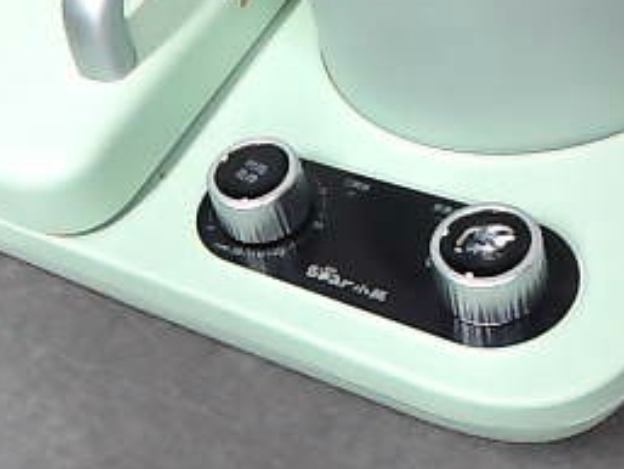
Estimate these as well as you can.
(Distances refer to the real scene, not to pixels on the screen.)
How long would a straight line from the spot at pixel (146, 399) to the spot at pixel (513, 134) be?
166 mm
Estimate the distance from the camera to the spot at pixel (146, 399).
418 mm
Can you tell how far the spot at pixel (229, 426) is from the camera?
403 mm
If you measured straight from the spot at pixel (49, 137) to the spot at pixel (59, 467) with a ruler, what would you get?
125 mm
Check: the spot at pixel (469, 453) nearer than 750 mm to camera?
yes
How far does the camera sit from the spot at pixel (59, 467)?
405 mm
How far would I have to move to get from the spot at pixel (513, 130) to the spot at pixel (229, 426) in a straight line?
145 mm
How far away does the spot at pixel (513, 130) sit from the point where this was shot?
378 mm
